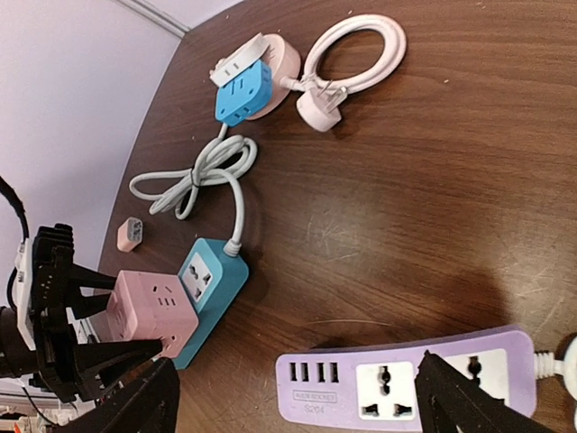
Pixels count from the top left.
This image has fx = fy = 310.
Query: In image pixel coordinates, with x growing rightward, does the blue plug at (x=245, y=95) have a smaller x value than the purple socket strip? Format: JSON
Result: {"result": "yes"}
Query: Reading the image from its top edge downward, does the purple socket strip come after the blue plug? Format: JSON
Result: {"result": "yes"}
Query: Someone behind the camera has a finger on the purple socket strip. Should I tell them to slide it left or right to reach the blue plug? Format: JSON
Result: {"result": "left"}
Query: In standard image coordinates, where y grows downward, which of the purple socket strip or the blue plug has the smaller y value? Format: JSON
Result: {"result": "the blue plug"}
